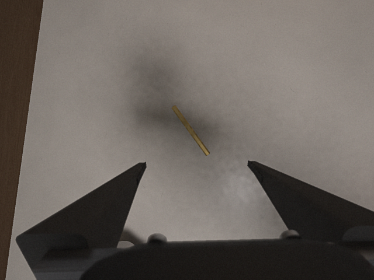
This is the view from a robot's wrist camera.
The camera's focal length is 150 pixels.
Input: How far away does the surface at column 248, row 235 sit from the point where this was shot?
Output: Around 19.4cm
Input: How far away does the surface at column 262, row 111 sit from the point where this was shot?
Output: Around 18.6cm
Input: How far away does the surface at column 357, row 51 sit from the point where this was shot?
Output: Around 17.1cm
